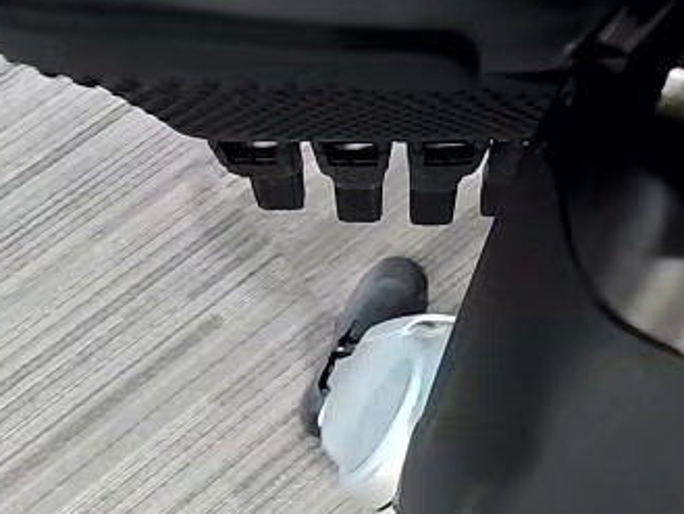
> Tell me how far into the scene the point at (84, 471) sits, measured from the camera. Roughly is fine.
around 568 mm
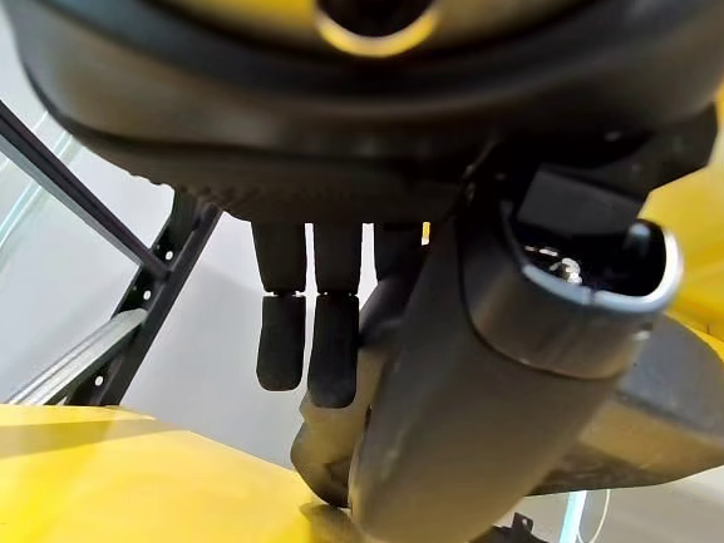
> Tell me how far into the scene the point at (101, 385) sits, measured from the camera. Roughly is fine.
around 500 mm
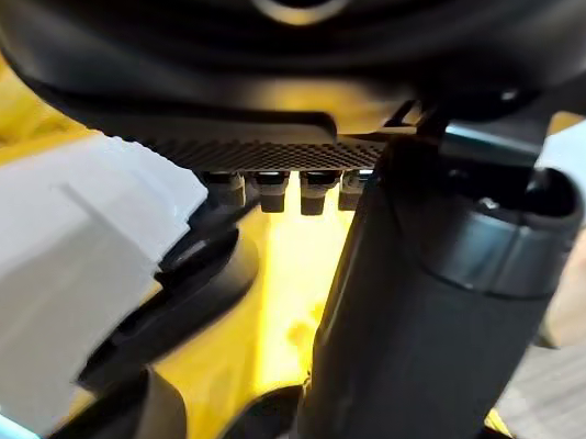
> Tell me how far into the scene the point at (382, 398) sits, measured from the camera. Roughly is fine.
around 59 mm
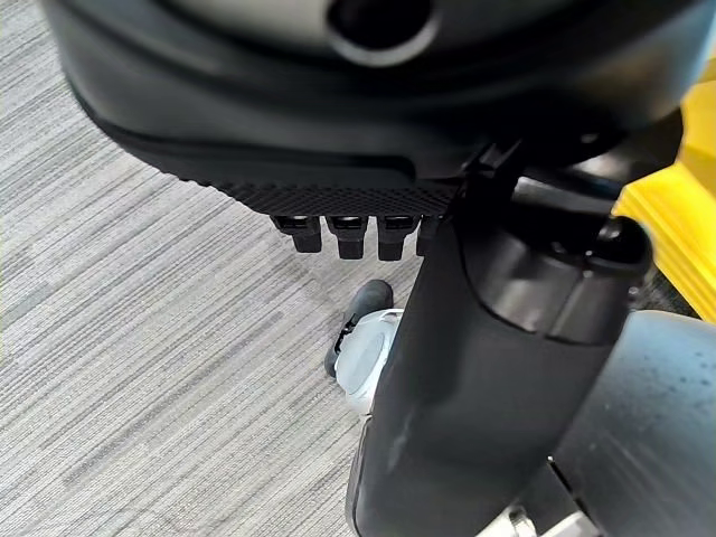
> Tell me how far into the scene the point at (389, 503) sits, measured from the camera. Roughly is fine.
around 98 mm
